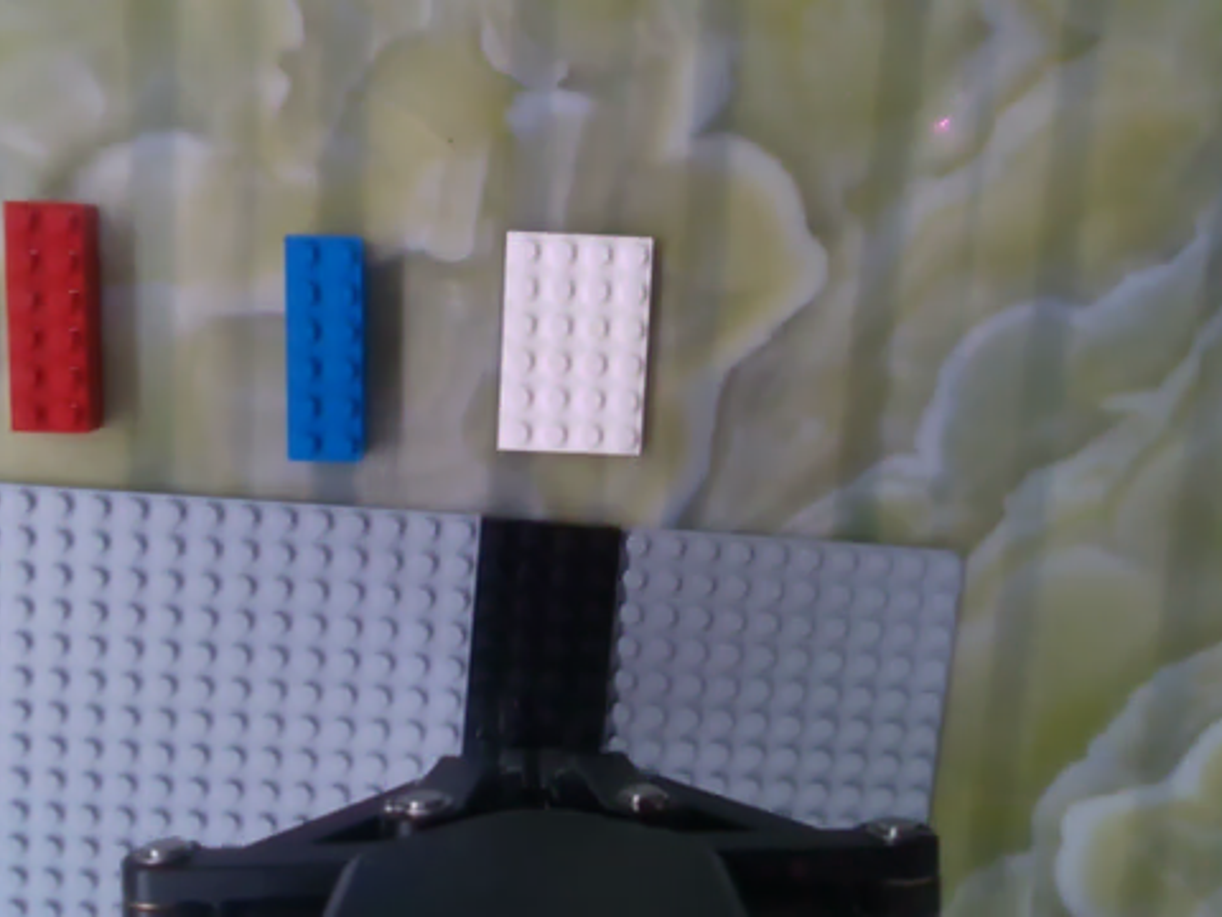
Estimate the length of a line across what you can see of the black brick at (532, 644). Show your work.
Actual span ~ 3.3 cm
Endpoints: (470, 639), (615, 651)
Span in pixels = sqrt((615 - 470)**2 + (651 - 639)**2) = 145 px
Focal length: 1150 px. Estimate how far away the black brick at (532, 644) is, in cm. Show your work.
Distance from the camera = focal length * actual span / span in pixels = 1150 * 3.3 / 145 = 26.2 cm
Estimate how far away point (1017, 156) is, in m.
0.256
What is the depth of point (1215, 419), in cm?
26.8
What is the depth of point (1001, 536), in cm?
26.9
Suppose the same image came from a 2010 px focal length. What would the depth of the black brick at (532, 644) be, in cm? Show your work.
Distance from the camera = focal length * actual span / span in pixels = 2010 * 3.3 / 145 = 45.7 cm
